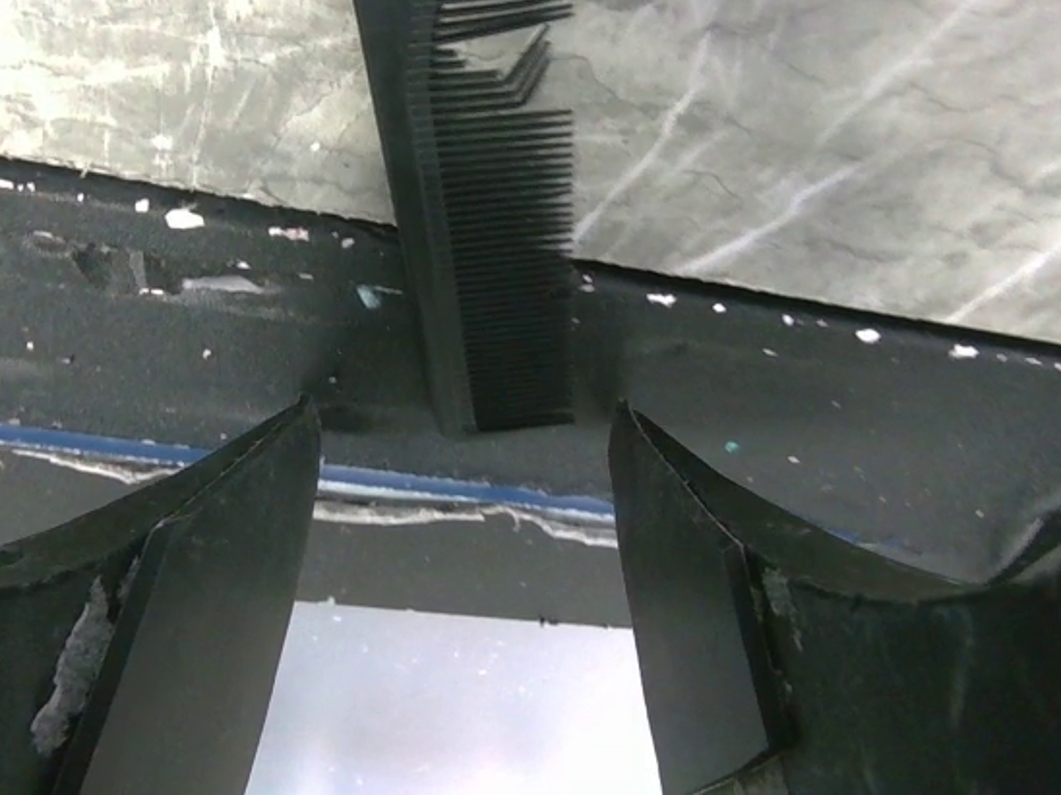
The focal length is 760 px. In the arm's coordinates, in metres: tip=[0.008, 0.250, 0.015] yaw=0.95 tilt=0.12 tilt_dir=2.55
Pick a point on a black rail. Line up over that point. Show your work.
Black rail: at (107, 300)
Where the gripper would land: (463, 411)
Gap right in the picture: about -0.061 m
Gap up in the picture: about 0.030 m
Picture right, in the arm's axes = (cos(yaw), sin(yaw)) = (cos(0.95), sin(0.95)) = (0.582, 0.813)
Picture up, in the arm's axes = (-sin(yaw), cos(yaw)) = (-0.813, 0.582)
Move = gap right * picture right + gap up * picture up = -0.061 * (0.582, 0.813) + 0.030 * (-0.813, 0.582) = (-0.060, -0.032) m
Goal = tip + move = (0.008, 0.250) + (-0.060, -0.032) = (-0.052, 0.218) m
Distance to move = sqrt((-0.060)^2 + (-0.032)^2) = 0.068 m
Lined up before moving (within 0.02 m)? 0.068 >= 0.02, so no
